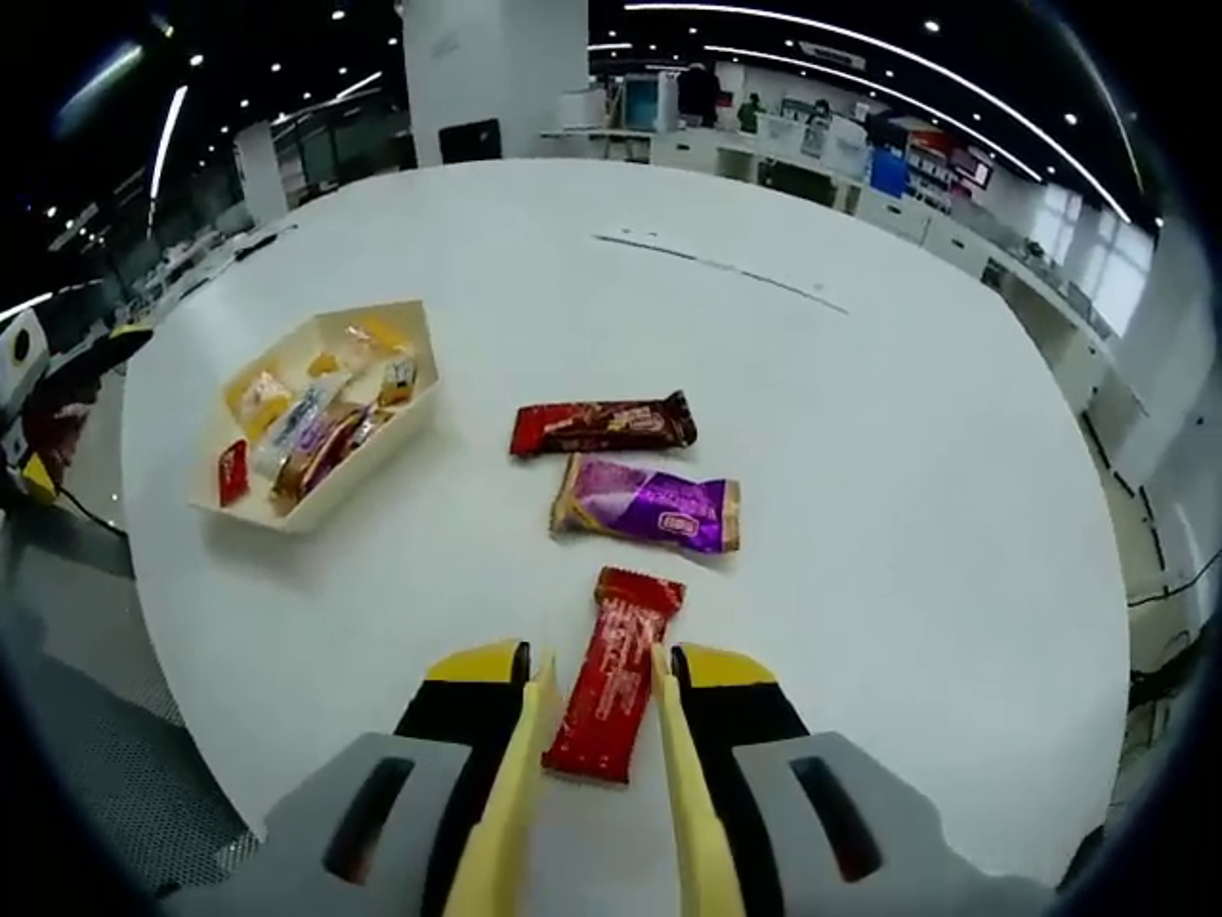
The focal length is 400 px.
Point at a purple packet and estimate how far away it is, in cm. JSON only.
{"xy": [646, 505], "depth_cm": 17.8}
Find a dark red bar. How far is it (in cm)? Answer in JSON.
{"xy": [602, 421], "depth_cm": 21.2}
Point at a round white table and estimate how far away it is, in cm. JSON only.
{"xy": [917, 574], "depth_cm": 16.3}
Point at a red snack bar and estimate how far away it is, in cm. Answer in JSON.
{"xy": [611, 673], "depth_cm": 13.4}
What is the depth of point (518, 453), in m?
0.21
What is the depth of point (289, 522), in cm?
14.6
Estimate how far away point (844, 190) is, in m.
1.92
